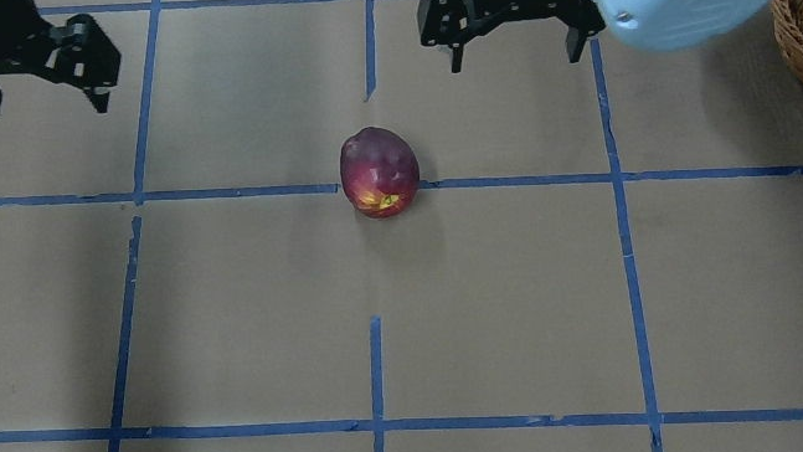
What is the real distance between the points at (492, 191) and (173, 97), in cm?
35.9
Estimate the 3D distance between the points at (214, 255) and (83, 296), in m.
0.134
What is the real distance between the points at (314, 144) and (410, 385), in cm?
27.0
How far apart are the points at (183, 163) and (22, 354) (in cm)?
24.4
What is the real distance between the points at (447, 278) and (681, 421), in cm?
24.5
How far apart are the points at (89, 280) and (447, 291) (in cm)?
35.4
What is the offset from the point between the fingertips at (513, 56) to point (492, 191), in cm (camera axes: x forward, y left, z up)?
19.0, -1.4, -10.4
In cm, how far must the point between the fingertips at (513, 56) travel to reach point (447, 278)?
24.8
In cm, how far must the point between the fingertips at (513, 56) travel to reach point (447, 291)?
25.3
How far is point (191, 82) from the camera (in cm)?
94.7
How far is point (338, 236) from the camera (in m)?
0.865
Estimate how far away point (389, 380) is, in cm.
80.1
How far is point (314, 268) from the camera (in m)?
0.852
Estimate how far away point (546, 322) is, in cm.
81.7
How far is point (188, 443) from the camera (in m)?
0.788
